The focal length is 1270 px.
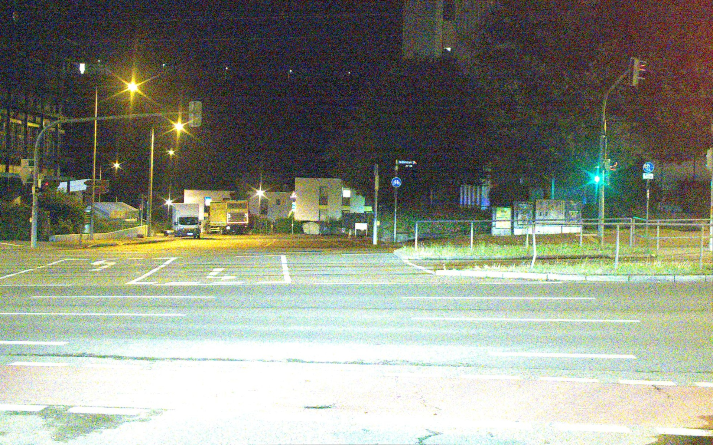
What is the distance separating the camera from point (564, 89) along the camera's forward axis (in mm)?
52128

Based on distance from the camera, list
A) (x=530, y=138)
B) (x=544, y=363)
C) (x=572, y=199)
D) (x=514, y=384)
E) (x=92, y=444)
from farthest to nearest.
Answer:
(x=572, y=199)
(x=530, y=138)
(x=544, y=363)
(x=514, y=384)
(x=92, y=444)

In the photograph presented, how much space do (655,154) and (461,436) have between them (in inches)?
2175

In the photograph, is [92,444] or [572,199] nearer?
[92,444]

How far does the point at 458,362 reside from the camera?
1274 cm

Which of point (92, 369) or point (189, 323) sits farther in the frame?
point (189, 323)

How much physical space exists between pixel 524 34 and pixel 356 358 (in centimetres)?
4243

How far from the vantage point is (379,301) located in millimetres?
19716

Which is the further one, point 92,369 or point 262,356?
point 262,356

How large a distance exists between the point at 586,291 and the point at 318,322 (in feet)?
21.1

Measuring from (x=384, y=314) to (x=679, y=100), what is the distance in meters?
38.3

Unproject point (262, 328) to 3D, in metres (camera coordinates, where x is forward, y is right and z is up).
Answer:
(15.80, -1.14, -1.36)

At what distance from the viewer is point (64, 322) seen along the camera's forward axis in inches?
636

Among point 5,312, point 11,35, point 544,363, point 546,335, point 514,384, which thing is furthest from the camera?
point 11,35

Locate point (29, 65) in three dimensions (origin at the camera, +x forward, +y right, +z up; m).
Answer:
(70.80, -18.04, 8.45)

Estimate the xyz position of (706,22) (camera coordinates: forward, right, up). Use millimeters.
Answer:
(52708, 14595, 8077)

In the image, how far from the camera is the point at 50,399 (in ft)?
32.4

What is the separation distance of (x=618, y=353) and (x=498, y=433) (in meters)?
5.16

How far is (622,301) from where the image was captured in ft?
64.7

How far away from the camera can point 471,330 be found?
15.7m

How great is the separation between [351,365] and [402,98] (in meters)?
47.2

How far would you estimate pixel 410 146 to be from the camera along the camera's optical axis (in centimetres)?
5797

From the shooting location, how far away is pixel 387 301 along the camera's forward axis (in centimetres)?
1969
